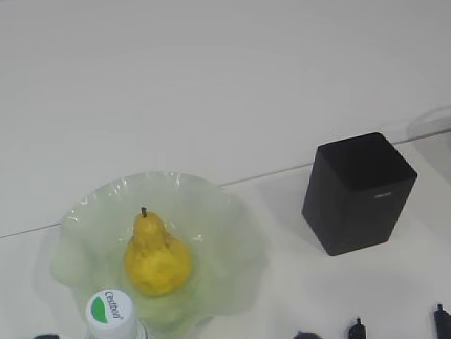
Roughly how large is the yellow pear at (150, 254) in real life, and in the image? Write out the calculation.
True span ≈ 7.1 cm
Opposite edges: (133, 236), (180, 287)
Apparent span = √((180 − 133)² + (287 − 236)²) = 69 px
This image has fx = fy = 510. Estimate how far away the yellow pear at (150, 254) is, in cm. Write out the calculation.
Distance from the camera = focal length × true span / apparent span = 510 × 7.1 / 69 = 52.5 cm
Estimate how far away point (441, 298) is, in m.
0.539
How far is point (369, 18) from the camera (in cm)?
89.8
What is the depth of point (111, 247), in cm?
58.7
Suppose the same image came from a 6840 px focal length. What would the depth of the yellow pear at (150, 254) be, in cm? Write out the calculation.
Distance from the camera = focal length × true span / apparent span = 6840 × 7.1 / 69 = 703.8 cm
